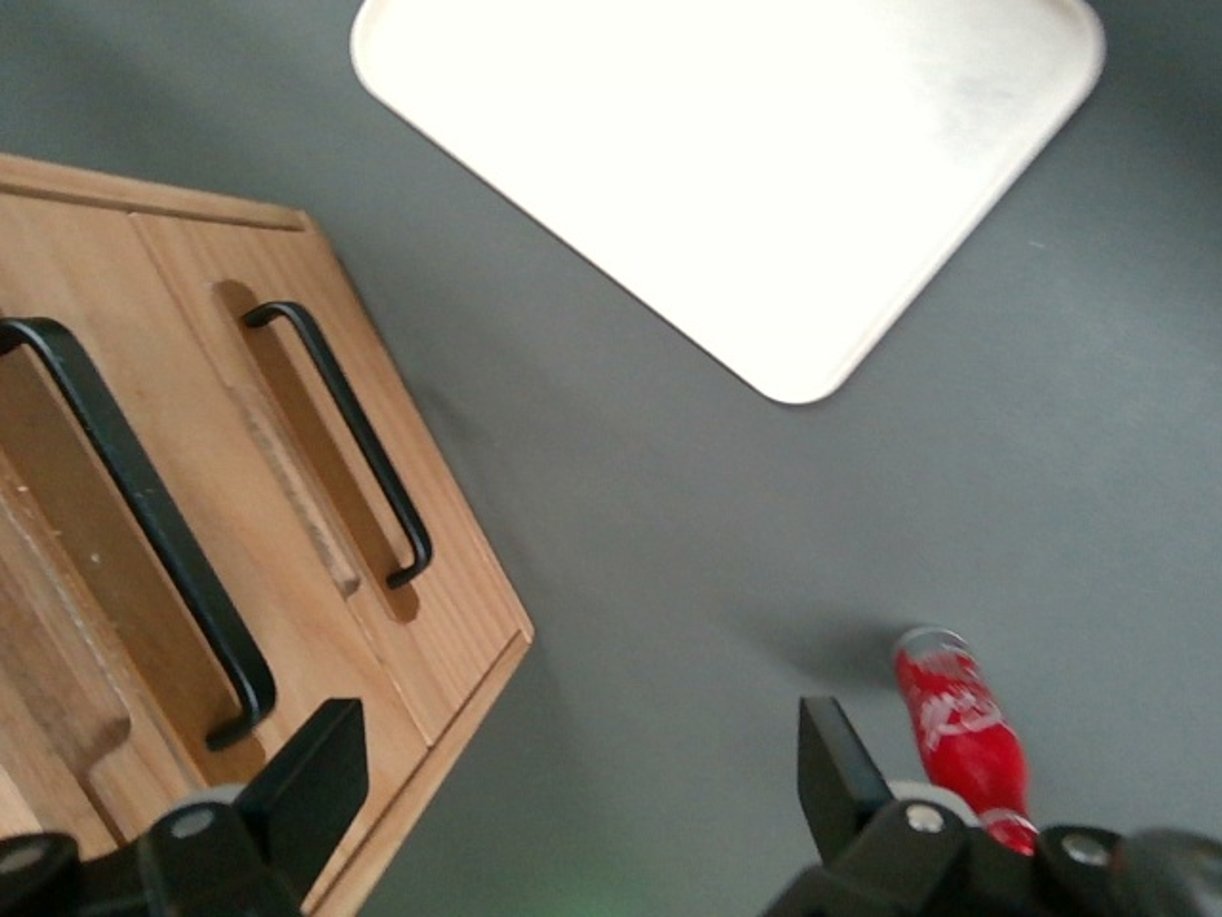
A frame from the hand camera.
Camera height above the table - 19.3 inches.
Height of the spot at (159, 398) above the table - 8.4 inches.
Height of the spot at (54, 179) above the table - 7.9 inches.
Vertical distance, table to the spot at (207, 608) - 11.3 inches.
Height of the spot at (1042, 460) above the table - 0.0 inches.
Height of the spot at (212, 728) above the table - 11.2 inches.
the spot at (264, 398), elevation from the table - 5.9 inches.
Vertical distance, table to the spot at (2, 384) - 11.1 inches.
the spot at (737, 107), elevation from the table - 0.0 inches.
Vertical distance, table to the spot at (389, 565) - 5.0 inches.
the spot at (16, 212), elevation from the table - 9.0 inches.
